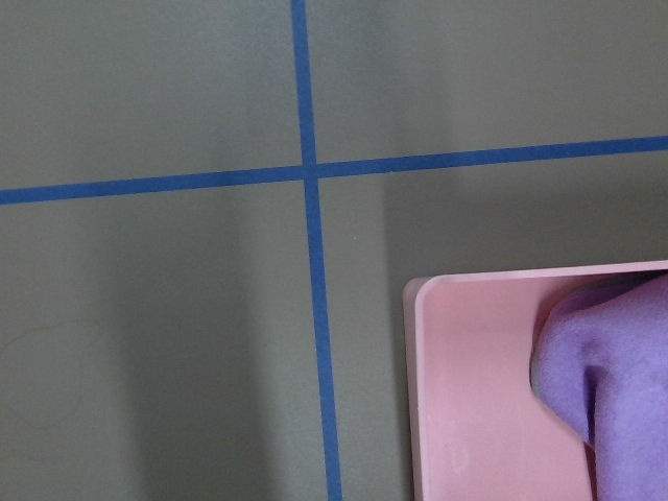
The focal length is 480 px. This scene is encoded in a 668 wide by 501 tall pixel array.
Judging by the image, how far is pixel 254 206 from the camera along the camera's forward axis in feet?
1.101

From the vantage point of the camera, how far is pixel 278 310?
337mm

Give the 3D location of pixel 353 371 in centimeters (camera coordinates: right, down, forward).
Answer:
(1.3, 8.6, 33.9)

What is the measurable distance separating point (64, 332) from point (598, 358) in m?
0.355

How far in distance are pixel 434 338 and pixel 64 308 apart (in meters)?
0.258

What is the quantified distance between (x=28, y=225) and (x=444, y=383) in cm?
30.8

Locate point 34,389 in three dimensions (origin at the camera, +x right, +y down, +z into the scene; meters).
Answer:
(-0.209, 0.098, 0.335)

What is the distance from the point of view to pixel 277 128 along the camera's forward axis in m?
0.335

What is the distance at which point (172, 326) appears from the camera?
1.102 feet

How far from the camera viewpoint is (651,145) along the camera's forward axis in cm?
33.9

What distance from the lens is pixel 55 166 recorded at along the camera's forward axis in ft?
1.091

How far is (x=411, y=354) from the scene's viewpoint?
11.56 inches

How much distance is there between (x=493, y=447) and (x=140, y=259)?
0.279m

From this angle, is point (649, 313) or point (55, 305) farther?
point (55, 305)

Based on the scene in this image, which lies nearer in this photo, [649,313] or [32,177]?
[649,313]

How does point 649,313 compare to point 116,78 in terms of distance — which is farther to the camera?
point 116,78

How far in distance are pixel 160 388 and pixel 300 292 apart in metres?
0.118

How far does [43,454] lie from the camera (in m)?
0.336

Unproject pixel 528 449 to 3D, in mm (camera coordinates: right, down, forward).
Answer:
(136, 141, 339)

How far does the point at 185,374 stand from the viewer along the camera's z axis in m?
0.337

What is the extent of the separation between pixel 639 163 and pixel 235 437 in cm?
34.3
